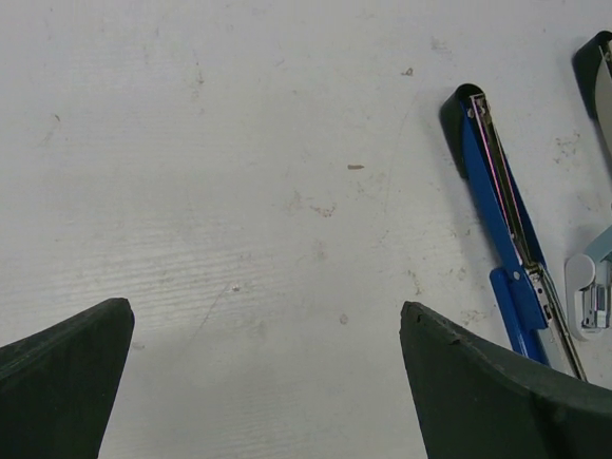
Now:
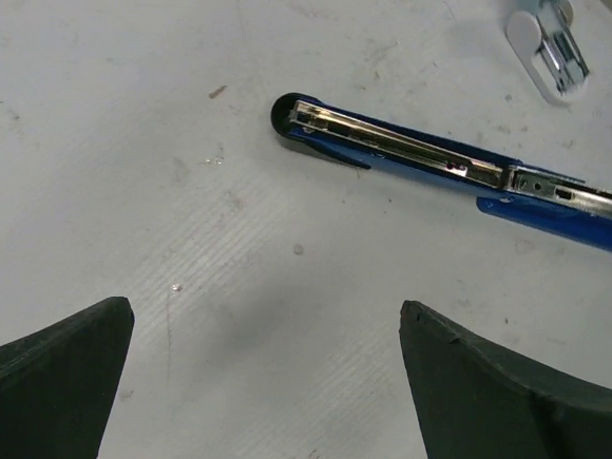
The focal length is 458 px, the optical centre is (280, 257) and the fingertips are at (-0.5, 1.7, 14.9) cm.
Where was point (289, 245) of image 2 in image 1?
[339, 312]
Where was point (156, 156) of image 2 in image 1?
[284, 180]
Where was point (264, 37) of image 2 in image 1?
[409, 155]
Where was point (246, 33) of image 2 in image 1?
[399, 143]
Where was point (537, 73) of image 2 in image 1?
[573, 305]
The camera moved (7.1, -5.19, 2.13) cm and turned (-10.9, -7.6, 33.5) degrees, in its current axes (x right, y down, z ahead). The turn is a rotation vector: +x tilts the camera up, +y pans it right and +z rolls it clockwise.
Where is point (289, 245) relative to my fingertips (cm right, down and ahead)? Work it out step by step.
Match in image 1: (339, 312)
Lens distortion: small
Without the rotation = (339, 312) rotated by (10.9, 7.6, -33.5) degrees = (395, 169)
Shift in x = 395 - 289 = 106 px
Pixels from centre = 395 - 280 = 115 px
Depth = (focal length × move right - pixels from centre × move ahead) / shift = (458 × 7.1 - 115 × 2.13) / 106 = (3251.8 - 244.95) / 106 = 3006.85 / 106 = 28.4 cm
Right of the camera = (x - centre x) × depth / focal length = (289 - 280) × 28.4 / 458 = 0.6 cm
Down from the camera = (y - centre y) × depth / focal length = (245 - 257) × 28.4 / 458 = -0.7 cm
Offset = (right, down, depth) - fingertips = (0.6, -0.7, 28.4) - (-0.5, 1.7, 14.9) = (1.1, -2.4, 13.5) cm
Between the fingers? no
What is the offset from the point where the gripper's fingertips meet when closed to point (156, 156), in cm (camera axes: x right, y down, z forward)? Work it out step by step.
Match in image 1: (284, 180)
Lens distortion: small
Without the rotation = (284, 180) rotated by (10.9, 7.6, -33.5) degrees = (272, 84)
Shift in x = 272 - 156 = 116 px
Pixels from centre = 272 - 280 = -8 px
Depth = (focal length × move right - pixels from centre × move ahead) / shift = (458 × 7.1 - (-8) × 2.13) / 116 = (3251.8 - (-17.04)) / 116 = 3268.84 / 116 = 28.2 cm
Right of the camera = (x - centre x) × depth / focal length = (156 - 280) × 28.2 / 458 = -7.6 cm
Down from the camera = (y - centre y) × depth / focal length = (156 - 257) × 28.2 / 458 = -6.2 cm
Offset = (right, down, depth) - fingertips = (-7.6, -6.2, 28.2) - (-0.5, 1.7, 14.9) = (-7.1, -7.9, 13.3) cm
Between the fingers? no
